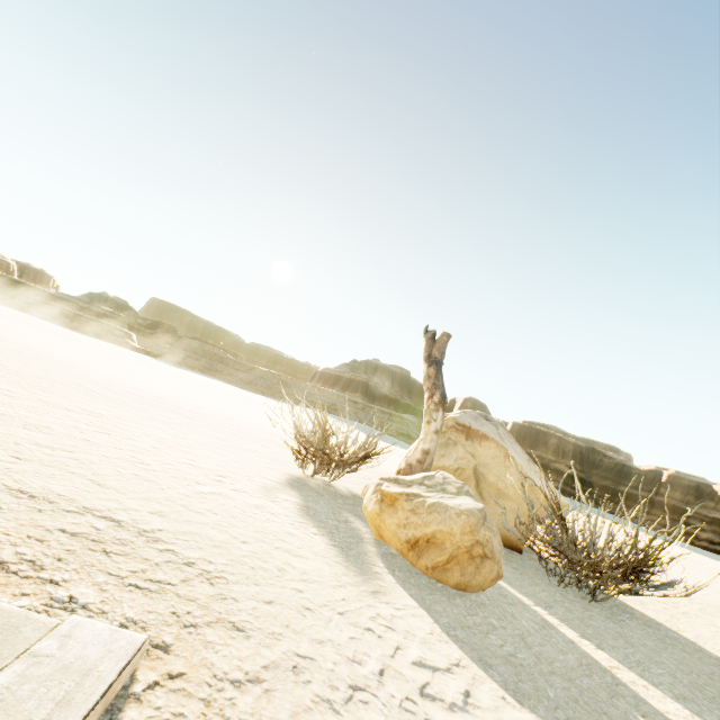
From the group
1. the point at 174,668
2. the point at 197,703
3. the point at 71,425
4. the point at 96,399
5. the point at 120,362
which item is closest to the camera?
the point at 197,703

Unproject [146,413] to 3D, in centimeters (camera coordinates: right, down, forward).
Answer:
(-312, 78, 527)

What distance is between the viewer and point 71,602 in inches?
44.8

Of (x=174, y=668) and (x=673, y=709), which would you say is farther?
(x=673, y=709)

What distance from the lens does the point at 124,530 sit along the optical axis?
170 cm

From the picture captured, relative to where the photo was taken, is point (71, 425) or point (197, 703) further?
point (71, 425)

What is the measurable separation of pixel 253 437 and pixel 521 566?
16.0ft

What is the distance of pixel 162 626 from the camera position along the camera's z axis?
117 cm

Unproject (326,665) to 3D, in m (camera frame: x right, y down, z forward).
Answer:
(-0.12, 1.07, 1.26)

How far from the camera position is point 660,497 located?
70.9 m

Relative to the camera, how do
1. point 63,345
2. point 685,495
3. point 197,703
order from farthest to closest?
point 685,495
point 63,345
point 197,703

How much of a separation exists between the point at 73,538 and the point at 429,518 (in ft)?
6.66

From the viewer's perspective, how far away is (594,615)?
118 inches

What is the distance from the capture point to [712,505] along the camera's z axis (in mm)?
64750

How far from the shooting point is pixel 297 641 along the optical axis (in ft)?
4.37

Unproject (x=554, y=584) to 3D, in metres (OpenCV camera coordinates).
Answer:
(1.93, 2.24, 3.59)

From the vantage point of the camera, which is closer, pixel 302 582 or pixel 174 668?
pixel 174 668

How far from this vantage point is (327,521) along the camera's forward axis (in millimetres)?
3018

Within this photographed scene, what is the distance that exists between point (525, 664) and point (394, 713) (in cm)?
101

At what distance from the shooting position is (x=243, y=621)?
134cm

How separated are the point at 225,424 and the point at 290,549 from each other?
5.63 meters

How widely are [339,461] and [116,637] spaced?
362cm

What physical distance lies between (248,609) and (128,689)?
0.55 meters
